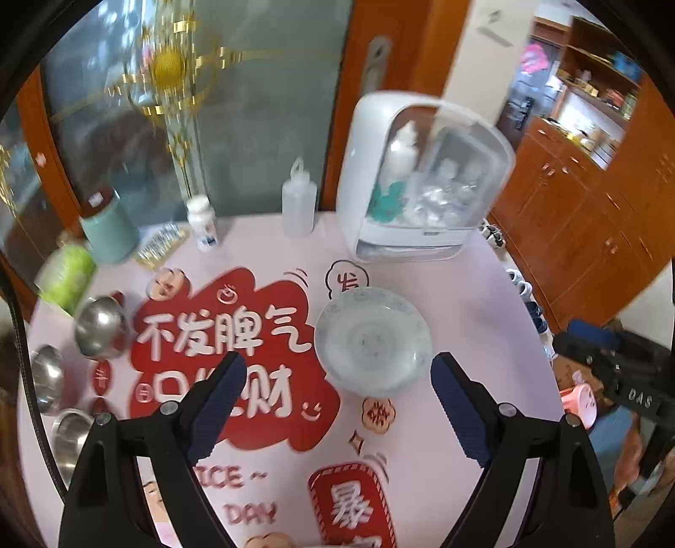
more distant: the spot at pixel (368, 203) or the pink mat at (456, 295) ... the pink mat at (456, 295)
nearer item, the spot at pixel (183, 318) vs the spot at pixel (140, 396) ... the spot at pixel (140, 396)
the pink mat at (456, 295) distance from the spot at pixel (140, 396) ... 58cm
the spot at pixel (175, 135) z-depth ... 36cm
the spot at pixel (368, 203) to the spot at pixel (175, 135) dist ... 38cm
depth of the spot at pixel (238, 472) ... 25cm
